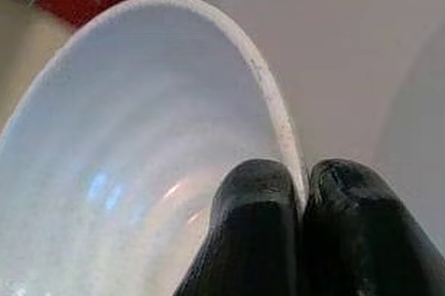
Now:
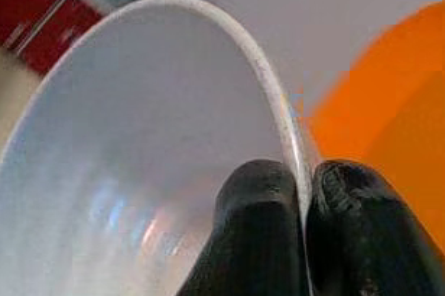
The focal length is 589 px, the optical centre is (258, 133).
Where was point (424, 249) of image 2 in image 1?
on the gripper
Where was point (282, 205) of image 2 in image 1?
on the gripper
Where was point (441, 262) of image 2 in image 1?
on the gripper
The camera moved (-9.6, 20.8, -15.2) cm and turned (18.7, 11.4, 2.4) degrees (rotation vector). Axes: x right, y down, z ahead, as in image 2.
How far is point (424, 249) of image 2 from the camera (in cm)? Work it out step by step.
Same point in image 1: it moves with the camera, so can't triangulate
Depth ~ 6.9 cm
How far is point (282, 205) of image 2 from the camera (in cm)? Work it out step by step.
Same point in image 1: it moves with the camera, so can't triangulate
Depth ~ 7.8 cm
